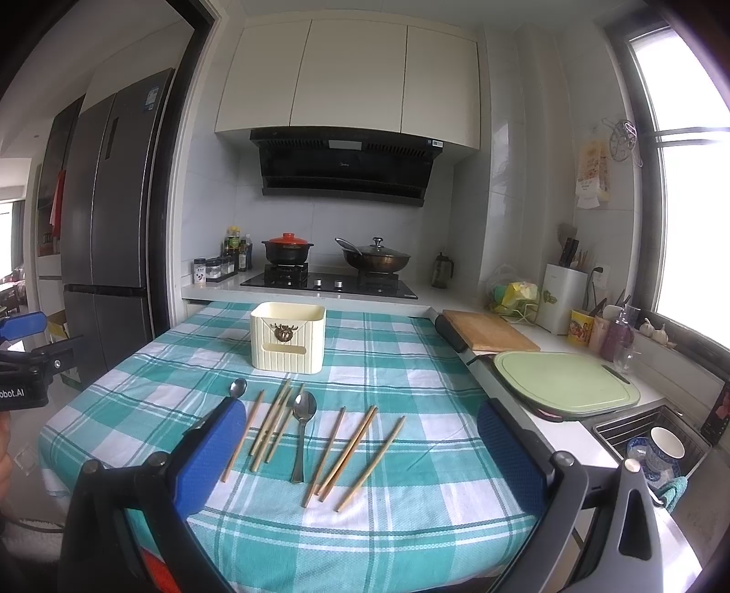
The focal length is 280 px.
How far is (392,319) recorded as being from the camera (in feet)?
3.365

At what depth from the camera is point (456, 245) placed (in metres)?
1.413

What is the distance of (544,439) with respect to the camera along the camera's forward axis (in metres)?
0.329

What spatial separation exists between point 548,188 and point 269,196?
1437 mm

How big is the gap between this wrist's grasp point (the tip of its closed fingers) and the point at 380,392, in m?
0.455

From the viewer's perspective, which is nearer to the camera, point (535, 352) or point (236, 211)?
point (535, 352)

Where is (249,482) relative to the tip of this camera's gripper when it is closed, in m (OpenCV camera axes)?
(-0.148, 0.184, 0.173)

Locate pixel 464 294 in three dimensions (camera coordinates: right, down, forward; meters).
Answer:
(0.499, -0.099, 1.275)

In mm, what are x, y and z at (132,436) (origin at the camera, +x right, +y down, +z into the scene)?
(-370, 197, 311)

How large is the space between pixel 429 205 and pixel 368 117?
2.134ft

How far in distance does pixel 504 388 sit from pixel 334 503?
1.219ft

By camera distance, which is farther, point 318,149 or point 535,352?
point 318,149

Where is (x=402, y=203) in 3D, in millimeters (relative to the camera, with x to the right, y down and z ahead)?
(229, -616, 1440)

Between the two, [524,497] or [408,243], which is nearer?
[524,497]

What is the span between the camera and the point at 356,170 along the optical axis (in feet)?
4.271

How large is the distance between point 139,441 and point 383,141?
132.0 centimetres

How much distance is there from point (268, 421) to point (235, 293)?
29.36 inches

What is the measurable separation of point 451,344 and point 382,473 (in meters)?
0.520

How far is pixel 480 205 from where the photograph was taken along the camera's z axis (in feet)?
3.648

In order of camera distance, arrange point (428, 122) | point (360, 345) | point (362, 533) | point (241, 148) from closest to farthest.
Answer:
point (362, 533)
point (360, 345)
point (428, 122)
point (241, 148)

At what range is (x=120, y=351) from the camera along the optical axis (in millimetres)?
1031

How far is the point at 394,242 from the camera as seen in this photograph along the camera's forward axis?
1.566m

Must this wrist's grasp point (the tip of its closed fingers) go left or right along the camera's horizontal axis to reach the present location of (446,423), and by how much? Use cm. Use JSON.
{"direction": "right", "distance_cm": 15.7}

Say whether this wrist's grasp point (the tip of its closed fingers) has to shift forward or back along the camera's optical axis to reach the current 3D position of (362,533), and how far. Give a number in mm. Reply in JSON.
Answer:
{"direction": "forward", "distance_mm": 120}

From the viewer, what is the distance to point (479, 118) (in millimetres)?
1015

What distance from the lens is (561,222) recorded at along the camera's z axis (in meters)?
0.886

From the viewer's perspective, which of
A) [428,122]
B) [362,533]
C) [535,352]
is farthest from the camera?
[428,122]
